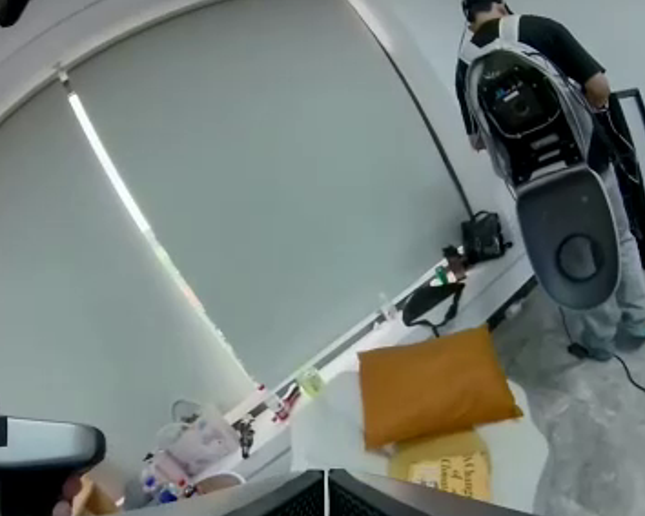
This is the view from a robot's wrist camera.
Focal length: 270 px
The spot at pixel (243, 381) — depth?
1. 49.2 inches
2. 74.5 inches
1.
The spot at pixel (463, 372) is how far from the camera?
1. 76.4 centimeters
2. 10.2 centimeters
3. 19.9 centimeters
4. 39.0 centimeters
1.
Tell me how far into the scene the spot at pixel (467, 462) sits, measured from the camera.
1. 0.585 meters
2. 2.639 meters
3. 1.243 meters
1.
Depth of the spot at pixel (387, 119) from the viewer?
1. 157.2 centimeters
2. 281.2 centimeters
1.
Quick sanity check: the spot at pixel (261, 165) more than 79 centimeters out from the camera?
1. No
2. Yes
2.
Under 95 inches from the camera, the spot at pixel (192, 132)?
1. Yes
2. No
1.
